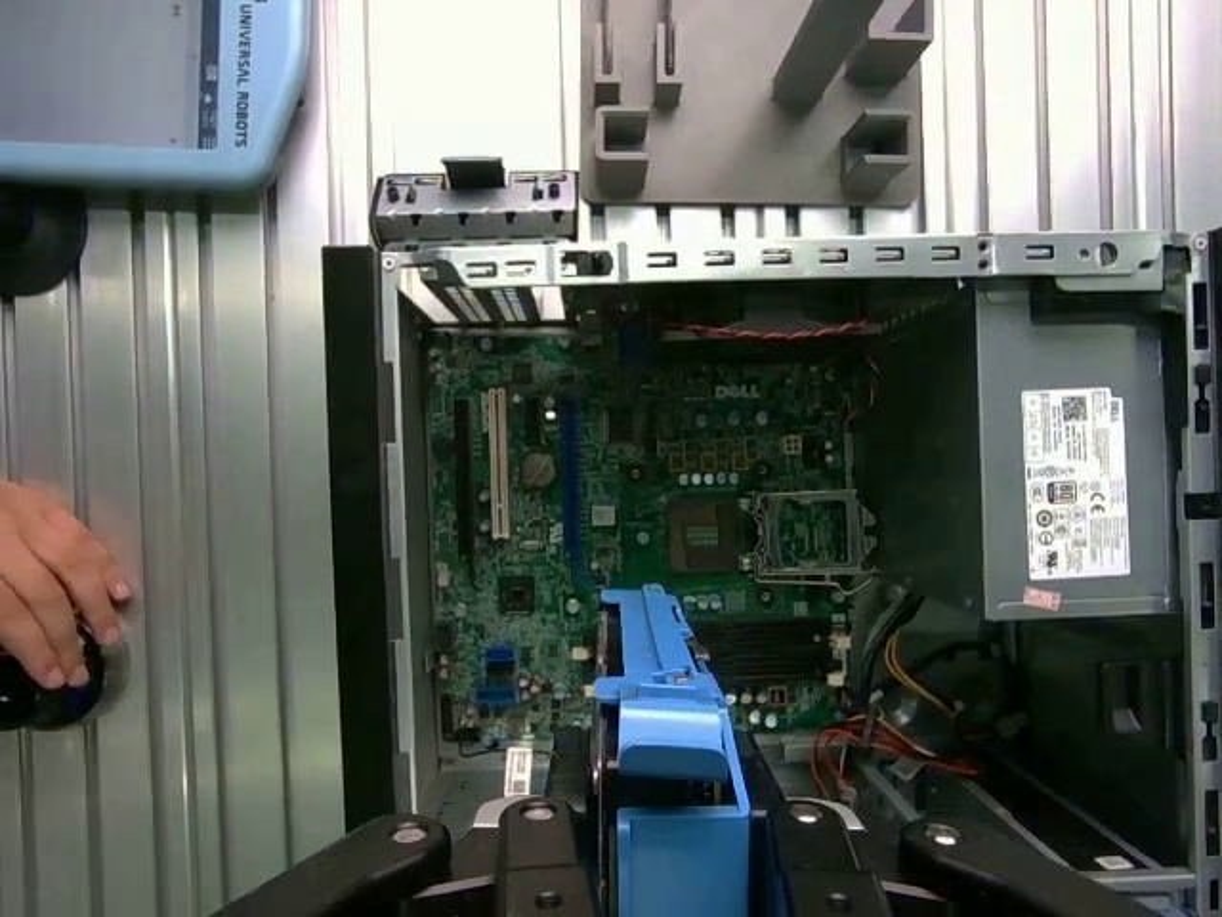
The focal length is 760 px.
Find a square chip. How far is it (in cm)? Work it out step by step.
Position in the image: (701, 526)
Edge pixels: (703, 499), (703, 572)
Span in pixels = 572 - 499 = 73 px
Real span ≈ 4.2 cm
Distance from the camera = focal length × real span / span in pixels = 760 × 4.2 / 73 = 43.7 cm
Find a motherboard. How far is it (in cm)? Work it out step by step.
Position in the image: (592, 469)
Edge pixels: (433, 538), (860, 527)
Span in pixels = √((860 - 433)² + (538 - 527)²) = 427 px
Real span ≈ 24.7 cm
Distance from the camera = focal length × real span / span in pixels = 760 × 24.7 / 427 = 44.0 cm
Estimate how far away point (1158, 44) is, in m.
0.471
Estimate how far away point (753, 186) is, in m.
0.457
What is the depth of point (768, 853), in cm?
11.0
